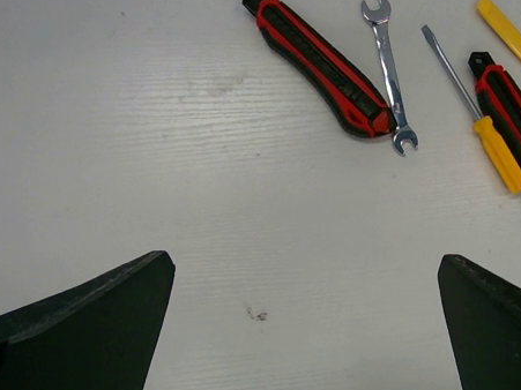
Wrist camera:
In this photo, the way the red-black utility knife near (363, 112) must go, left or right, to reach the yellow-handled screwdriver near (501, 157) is right.
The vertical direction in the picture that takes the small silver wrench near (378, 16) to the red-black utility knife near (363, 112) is down.
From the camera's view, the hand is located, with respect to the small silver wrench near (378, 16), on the left.
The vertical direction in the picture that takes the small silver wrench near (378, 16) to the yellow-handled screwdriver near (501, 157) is down.
